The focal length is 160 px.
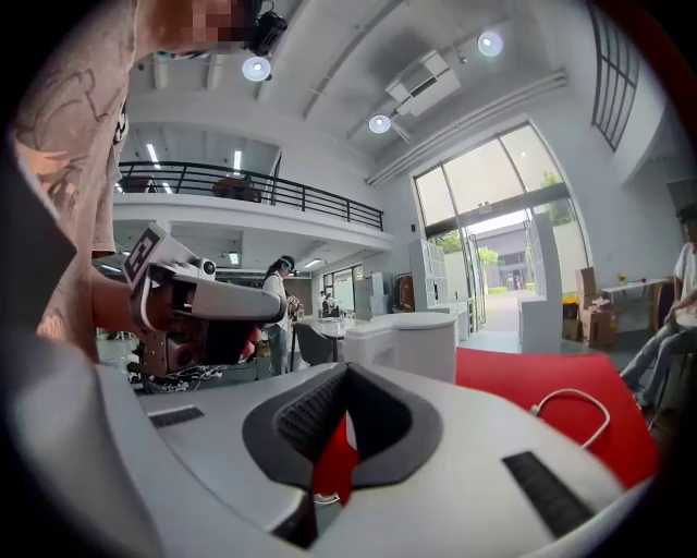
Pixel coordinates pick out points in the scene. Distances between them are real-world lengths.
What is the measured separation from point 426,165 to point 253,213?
13.637 ft

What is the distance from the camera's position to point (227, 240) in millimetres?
3155

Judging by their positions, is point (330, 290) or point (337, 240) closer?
point (337, 240)

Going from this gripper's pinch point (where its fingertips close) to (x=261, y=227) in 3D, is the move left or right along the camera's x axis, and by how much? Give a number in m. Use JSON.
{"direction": "left", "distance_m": 1.511}

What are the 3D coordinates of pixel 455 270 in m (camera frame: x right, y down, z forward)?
(2.409, -0.194, 3.362)

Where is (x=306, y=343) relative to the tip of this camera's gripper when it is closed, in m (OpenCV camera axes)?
(-0.345, 0.475, 1.167)

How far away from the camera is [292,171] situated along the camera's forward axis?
3.22 m

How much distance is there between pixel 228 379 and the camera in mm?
1558

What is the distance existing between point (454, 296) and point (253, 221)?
4.34m

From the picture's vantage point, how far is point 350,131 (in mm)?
3598

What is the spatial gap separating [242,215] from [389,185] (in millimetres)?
3855

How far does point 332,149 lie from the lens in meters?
3.74

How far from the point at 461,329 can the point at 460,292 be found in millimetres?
1062

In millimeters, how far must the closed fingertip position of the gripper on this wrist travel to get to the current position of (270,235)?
3491

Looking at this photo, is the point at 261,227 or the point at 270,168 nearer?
the point at 261,227

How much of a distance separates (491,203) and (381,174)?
285.4cm

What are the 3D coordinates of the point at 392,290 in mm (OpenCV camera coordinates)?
(1051, 272, 3947)

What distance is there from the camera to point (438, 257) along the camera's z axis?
9.646 ft

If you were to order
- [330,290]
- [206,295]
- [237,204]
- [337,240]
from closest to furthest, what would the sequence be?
[206,295] → [237,204] → [337,240] → [330,290]

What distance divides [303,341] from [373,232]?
3.23 metres

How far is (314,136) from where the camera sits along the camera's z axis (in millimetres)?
3440

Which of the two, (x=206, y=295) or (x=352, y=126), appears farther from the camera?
(x=352, y=126)

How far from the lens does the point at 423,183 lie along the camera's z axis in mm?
3884

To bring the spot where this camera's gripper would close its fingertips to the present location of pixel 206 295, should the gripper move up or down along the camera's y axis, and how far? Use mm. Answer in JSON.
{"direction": "up", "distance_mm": 37}

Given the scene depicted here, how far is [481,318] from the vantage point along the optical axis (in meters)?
2.96

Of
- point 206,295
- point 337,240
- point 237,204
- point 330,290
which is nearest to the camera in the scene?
point 206,295

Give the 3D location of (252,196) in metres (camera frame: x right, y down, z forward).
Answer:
(-1.923, -1.631, 2.772)
